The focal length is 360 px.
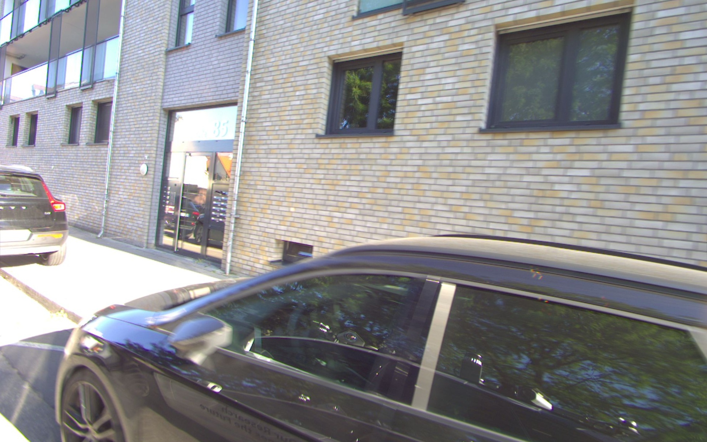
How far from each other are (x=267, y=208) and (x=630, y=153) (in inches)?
205

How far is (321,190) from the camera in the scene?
230 inches

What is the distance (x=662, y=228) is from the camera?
3.54m

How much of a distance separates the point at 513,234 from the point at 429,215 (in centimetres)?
107

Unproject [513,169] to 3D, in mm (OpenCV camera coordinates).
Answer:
(1871, -690, 4288)

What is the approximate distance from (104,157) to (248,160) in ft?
20.0

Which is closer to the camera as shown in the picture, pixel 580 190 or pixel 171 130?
pixel 580 190

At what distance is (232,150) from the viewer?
716 centimetres

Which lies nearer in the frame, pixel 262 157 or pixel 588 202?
pixel 588 202

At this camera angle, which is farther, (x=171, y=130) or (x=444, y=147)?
(x=171, y=130)

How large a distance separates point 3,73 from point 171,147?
52.2 feet

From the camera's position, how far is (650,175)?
3.58 meters

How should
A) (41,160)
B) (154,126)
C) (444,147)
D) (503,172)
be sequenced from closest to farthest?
(503,172)
(444,147)
(154,126)
(41,160)

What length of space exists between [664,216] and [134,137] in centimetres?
1060

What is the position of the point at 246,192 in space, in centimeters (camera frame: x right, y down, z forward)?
(-205, -69, 686)

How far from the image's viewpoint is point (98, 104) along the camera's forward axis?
10.9 metres

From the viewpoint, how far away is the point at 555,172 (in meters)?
4.05

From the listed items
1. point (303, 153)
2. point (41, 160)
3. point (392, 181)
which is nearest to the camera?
point (392, 181)

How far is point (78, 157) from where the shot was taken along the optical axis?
11219 millimetres

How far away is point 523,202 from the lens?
4.21m

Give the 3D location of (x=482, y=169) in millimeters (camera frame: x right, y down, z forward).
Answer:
(1574, -722, 4476)

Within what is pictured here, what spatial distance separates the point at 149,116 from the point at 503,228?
28.4 ft

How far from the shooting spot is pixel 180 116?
10894 mm
